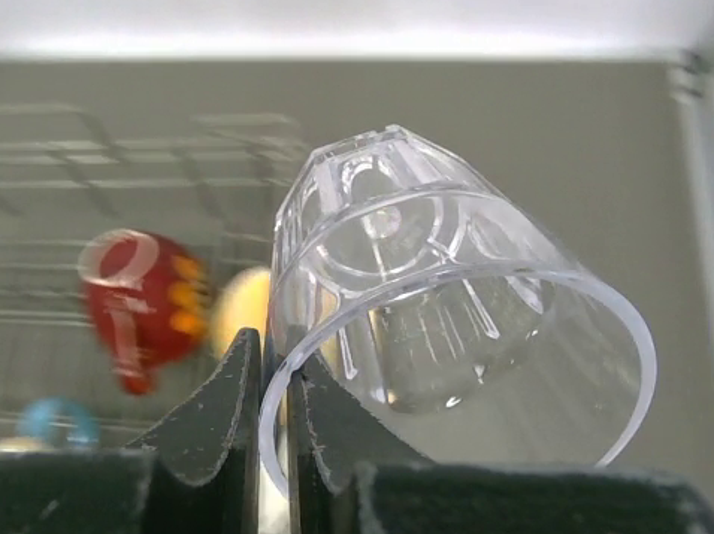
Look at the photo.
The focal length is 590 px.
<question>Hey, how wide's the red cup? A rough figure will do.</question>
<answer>10cm</answer>
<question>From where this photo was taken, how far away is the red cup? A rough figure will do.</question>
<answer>45cm</answer>
